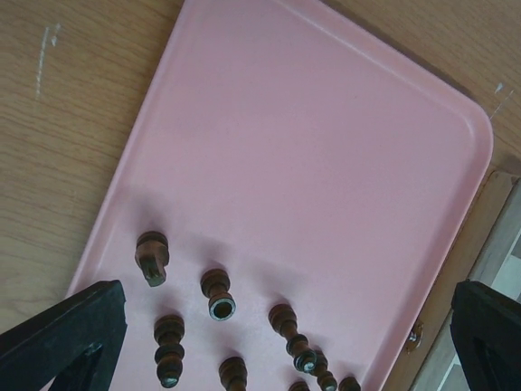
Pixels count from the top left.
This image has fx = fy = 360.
Is the separation between the pink tray seen at (298,157) and the tool tip below 19 centimeters? yes
